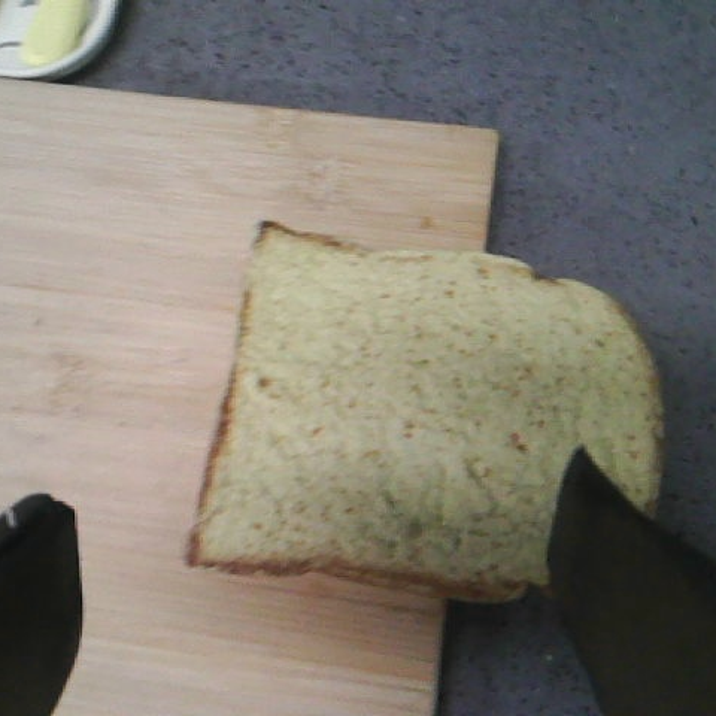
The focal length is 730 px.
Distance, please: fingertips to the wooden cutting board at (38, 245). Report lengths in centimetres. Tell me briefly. Something like 20.9 centimetres.
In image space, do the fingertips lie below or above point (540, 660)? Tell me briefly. In the picture, the fingertips are above point (540, 660).
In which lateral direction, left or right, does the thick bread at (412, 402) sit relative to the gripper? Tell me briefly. Going by the photo, right.
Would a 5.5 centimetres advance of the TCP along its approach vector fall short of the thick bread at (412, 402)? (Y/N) Y
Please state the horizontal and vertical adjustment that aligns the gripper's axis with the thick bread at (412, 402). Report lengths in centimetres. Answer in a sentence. Shift 3.5 centimetres right and 3.5 centimetres down.
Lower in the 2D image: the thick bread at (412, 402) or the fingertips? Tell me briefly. The fingertips are lower in the 2D image.
